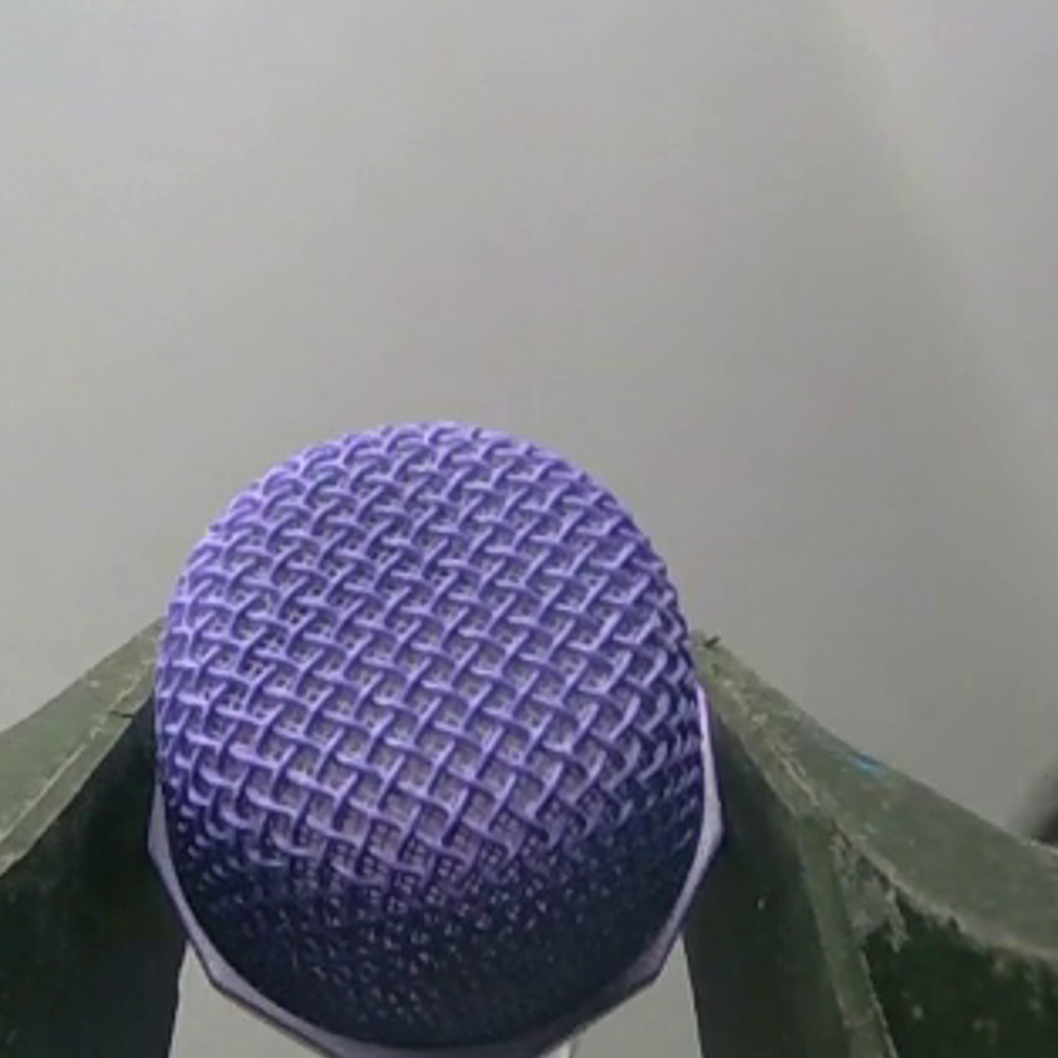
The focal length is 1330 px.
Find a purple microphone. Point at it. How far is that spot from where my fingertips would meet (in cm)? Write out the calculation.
Where the fingertips would meet: pixel (436, 654), depth ≈ 14.9 cm
Purple microphone: pixel (436, 820), depth ≈ 10.4 cm
Ahead = object depth - fingertip depth = 10.4 - 14.9 = -4.5 cm
Right of the fingertips ≈ 0.1 cm
Down from the fingertips ≈ 0.8 cm
Straight-line distance = sqrt(ahead^2 + right^2 + down^2) = sqrt((-4.5)^2 + 0.1^2 + 0.8^2) = 4.6 cm
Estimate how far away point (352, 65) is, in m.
0.631
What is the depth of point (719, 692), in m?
0.119
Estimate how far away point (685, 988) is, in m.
0.787
